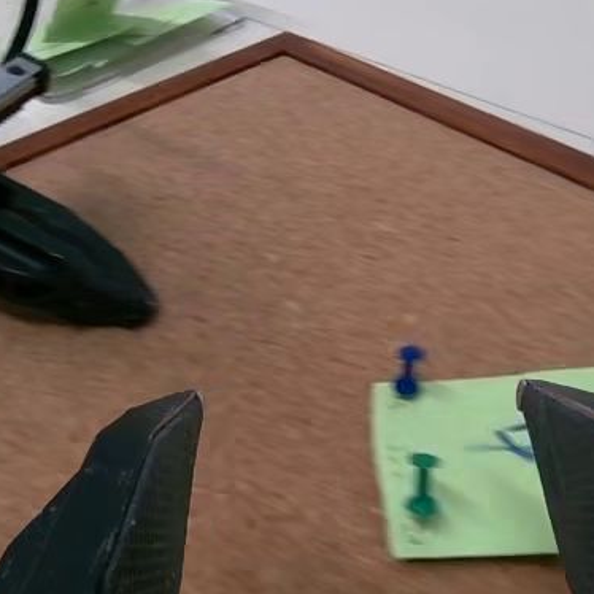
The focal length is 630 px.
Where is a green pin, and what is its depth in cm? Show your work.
Position in the image: (423, 504)
Endpoints: (422, 453), (422, 520)
Apparent size = 520 - 453 = 67 px
Physical size ≈ 1.6 cm
Depth = focal length × physical size / apparent size = 630 × 1.6 / 67 = 15.0 cm
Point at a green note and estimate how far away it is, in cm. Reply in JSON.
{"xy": [464, 421], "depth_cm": 16.5}
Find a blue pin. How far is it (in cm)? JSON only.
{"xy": [408, 388], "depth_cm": 16.9}
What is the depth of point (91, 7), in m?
0.334
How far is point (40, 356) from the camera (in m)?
0.189
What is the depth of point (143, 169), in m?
0.258
